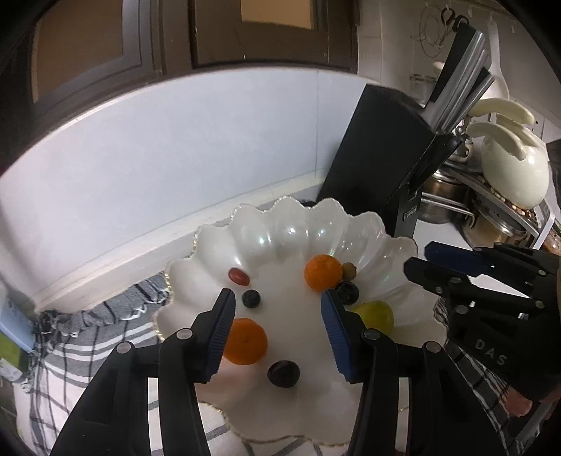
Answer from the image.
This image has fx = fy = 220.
How far is the spot at (246, 60) from me, looking through this camera?
24.7 cm.
Need the closer of the spot at (248, 134) and the spot at (388, 282) to the camera.
The spot at (388, 282).
Taking the spot at (411, 108) as the closer one, how much farther is the spot at (134, 237)?
8.8 cm behind.
Tell me the distance from the viewpoint to the spot at (424, 234).
Estimated at 32.9 cm.
What's the range from the camera to the spot at (211, 295)?
The camera is 23.5 cm from the spot at (211, 295).
